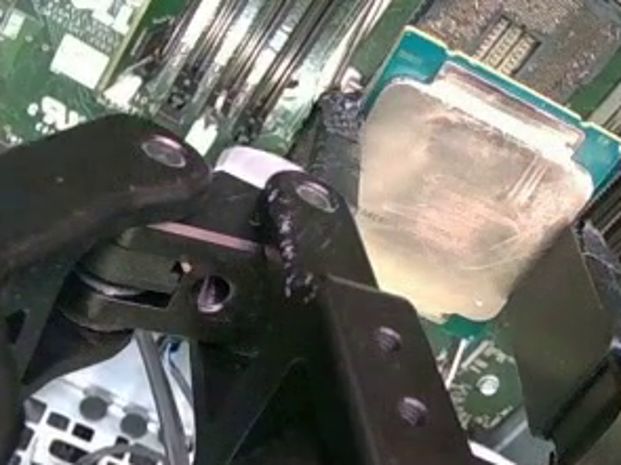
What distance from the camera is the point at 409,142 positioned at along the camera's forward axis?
0.139 m

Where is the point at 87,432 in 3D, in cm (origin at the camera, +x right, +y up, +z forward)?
(-8.4, -7.6, 32.6)

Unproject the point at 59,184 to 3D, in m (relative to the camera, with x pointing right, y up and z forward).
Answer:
(-0.027, 0.005, 0.093)

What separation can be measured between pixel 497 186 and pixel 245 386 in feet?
0.204

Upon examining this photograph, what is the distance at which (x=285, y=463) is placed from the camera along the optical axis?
7.5cm

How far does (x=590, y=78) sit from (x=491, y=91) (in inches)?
4.13

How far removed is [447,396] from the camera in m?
0.083

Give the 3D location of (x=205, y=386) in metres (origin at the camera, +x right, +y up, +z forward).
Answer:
(-0.013, -0.019, 0.106)

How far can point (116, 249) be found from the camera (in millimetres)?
101

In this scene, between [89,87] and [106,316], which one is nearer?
[106,316]

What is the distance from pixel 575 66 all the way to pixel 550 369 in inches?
4.72

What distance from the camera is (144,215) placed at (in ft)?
0.325

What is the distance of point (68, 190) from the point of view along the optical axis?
92 mm

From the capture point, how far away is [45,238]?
0.277 feet

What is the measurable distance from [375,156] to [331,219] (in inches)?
1.26

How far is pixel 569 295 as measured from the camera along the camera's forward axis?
5.40 inches

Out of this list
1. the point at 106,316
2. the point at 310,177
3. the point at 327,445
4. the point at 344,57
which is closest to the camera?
the point at 327,445

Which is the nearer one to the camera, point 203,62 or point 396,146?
point 396,146

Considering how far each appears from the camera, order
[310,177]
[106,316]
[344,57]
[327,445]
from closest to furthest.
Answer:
[327,445], [106,316], [310,177], [344,57]

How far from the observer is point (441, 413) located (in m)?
0.080

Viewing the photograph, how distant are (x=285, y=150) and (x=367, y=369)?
0.174 m

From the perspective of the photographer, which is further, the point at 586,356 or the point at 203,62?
the point at 203,62

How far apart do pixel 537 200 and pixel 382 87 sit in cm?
3.4
